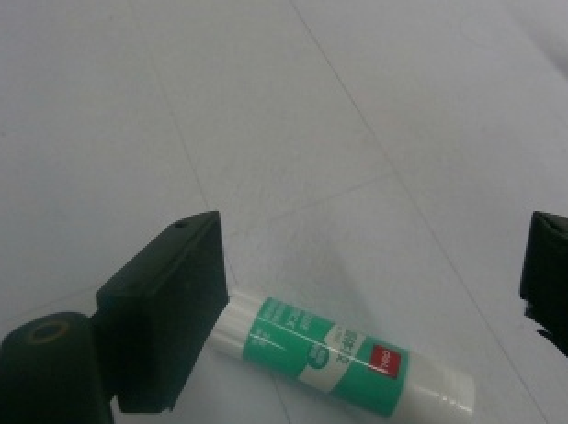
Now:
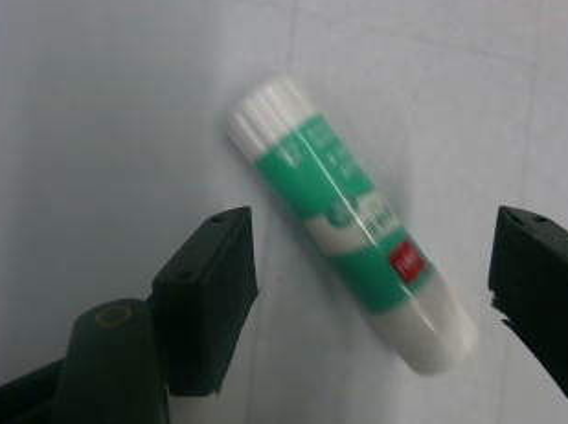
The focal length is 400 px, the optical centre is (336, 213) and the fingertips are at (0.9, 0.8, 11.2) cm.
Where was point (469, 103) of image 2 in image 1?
[369, 223]
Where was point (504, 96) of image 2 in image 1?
[389, 203]
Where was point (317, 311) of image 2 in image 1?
out of view
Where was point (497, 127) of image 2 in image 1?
[398, 225]
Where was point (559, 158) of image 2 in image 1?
[455, 217]
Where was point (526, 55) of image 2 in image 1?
[386, 170]
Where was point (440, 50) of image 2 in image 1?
[328, 203]
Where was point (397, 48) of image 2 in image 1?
[300, 219]
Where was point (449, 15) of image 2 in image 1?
[320, 179]
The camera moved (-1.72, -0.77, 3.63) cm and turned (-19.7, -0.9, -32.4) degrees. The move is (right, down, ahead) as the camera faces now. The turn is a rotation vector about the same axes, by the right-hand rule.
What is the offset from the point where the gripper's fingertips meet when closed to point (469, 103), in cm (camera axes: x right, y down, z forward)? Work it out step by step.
Same point in image 1: (369, 223)
Lens distortion: small
Without the rotation = (369, 223) rotated by (19.7, 0.9, 32.4) degrees = (405, 108)
Shift in x = 405 - 469 = -64 px
Pixels from centre = 405 - 336 = 69 px
Depth = (focal length × move right - pixels from centre × move ahead) / shift = (400 × (-1.72) - 69 × 3.63) / (-64) = (-688 - 250.47) / (-64) = -938.47 / (-64) = 14.7 cm
Right of the camera = (x - centre x) × depth / focal length = (469 - 336) × 14.7 / 400 = 4.9 cm
Down from the camera = (y - centre y) × depth / focal length = (103 - 213) × 14.7 / 400 = -4.0 cm
From the fingertips = (right, down, depth) - fingertips = (4.9, -4.0, 14.7) - (0.9, 0.8, 11.2) = (4.0, -4.8, 3.5) cm
Would the fingertips close on that exact spot? no
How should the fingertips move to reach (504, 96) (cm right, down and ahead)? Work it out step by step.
Same point in image 1: (389, 203)
Lens distortion: small
Without the rotation = (389, 203) rotated by (19.7, 0.9, 32.4) degrees = (435, 101)
Shift in x = 435 - 504 = -69 px
Pixels from centre = 435 - 336 = 99 px
Depth = (focal length × move right - pixels from centre × move ahead) / shift = (400 × (-1.72) - 99 × 3.63) / (-69) = (-688 - 359.37) / (-69) = -1047.37 / (-69) = 15.2 cm
Right of the camera = (x - centre x) × depth / focal length = (504 - 336) × 15.2 / 400 = 6.4 cm
Down from the camera = (y - centre y) × depth / focal length = (96 - 213) × 15.2 / 400 = -4.4 cm
From the fingertips = (right, down, depth) - fingertips = (6.4, -4.4, 15.2) - (0.9, 0.8, 11.2) = (5.5, -5.2, 4.0) cm
Would the fingertips close on that exact spot? no
